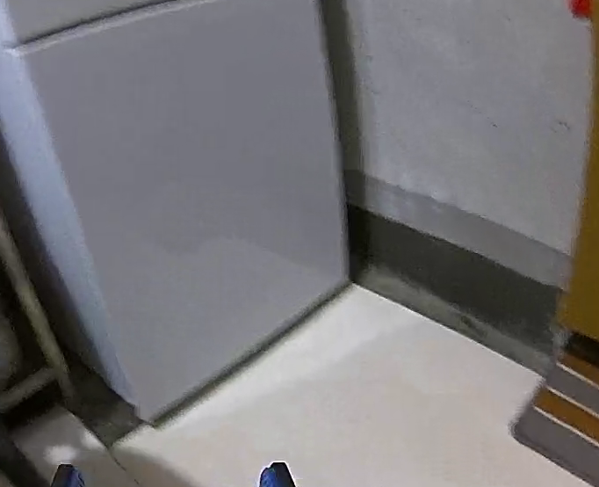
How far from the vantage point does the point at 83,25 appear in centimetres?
57.0

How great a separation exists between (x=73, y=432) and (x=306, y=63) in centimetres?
73.5

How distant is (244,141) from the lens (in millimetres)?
798

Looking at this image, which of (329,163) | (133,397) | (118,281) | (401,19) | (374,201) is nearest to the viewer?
(118,281)

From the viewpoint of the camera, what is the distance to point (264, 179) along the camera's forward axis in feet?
2.801

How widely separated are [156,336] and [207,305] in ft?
0.323

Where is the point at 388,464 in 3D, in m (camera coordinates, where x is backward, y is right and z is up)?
(-0.742, 0.142, -0.313)

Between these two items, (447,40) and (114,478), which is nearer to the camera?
(114,478)

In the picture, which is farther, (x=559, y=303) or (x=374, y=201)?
(x=374, y=201)

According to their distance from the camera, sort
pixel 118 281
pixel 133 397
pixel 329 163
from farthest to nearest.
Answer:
pixel 329 163, pixel 133 397, pixel 118 281

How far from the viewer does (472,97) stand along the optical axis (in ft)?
2.774

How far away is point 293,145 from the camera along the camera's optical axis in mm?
885

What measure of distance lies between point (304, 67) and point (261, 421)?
0.573m

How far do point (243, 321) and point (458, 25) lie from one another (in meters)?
0.613

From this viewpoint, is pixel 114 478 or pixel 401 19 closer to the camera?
pixel 114 478

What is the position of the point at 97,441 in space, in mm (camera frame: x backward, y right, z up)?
(-803, -329, -324)

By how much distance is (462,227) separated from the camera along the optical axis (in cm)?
96.9

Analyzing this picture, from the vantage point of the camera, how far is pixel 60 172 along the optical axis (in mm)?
594

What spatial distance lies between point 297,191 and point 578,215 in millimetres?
474

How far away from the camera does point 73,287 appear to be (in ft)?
2.461

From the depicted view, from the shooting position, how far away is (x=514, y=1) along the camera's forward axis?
717 mm

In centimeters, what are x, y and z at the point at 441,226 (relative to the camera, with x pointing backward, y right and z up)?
(-100.1, 26.8, 3.9)

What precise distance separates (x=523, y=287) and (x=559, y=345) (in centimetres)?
12.4
